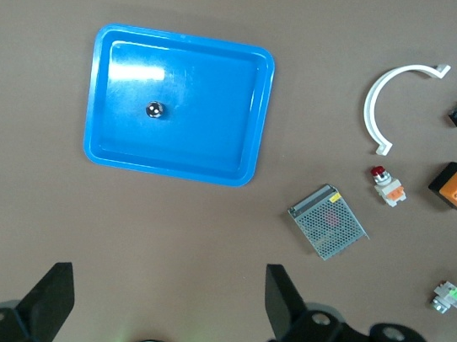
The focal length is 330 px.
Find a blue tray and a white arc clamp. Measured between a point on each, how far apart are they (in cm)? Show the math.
Blue tray: pixel (179, 100), depth: about 63.8 cm
White arc clamp: pixel (438, 72), depth: about 59.7 cm
Offset across the image: about 48.2 cm
Depth offset = 63.8 - 59.7 = 4.1 cm
Distance = sqrt(offset across the image^2 + depth offset^2) = sqrt(48.2^2 + 4.1^2) = 48.4 cm
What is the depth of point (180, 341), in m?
0.722
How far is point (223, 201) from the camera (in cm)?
66.9
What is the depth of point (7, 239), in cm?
68.9
